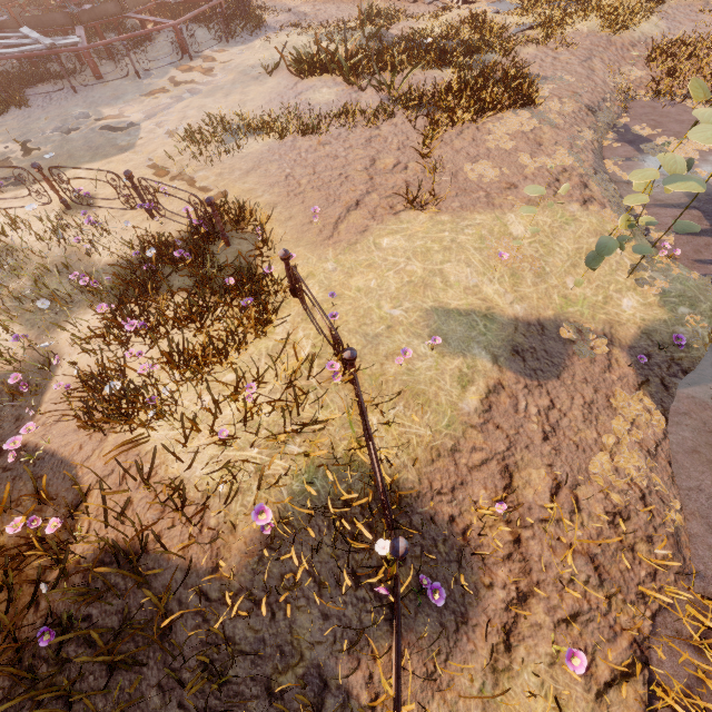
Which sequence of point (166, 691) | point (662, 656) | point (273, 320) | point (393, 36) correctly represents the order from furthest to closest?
point (393, 36), point (273, 320), point (662, 656), point (166, 691)

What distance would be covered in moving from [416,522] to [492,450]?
4.31 feet

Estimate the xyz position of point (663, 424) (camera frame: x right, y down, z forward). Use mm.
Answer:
(4141, 921, 4793)

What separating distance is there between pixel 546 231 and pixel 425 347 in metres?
3.66

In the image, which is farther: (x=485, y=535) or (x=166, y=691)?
(x=485, y=535)

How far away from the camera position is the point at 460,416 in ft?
15.1

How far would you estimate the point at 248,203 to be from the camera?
7387mm

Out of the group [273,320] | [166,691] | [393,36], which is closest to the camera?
[166,691]

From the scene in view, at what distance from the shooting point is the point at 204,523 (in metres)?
3.41

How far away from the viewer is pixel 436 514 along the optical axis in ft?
13.7

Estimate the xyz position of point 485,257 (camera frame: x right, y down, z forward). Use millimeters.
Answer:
(2233, -1696, 6133)

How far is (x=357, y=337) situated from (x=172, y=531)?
3116 millimetres

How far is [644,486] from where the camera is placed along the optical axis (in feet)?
14.0

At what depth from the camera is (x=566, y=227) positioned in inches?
263

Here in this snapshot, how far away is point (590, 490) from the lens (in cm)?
423

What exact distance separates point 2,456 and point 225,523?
11.1 feet

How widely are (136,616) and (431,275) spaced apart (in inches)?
218

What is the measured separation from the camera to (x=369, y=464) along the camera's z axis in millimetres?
4137

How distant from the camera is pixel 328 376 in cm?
461

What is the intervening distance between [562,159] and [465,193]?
2551 millimetres

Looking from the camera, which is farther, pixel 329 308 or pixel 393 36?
pixel 393 36

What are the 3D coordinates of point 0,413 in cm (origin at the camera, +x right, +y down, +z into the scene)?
(-519, 84, 520)

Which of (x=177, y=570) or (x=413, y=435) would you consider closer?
(x=177, y=570)
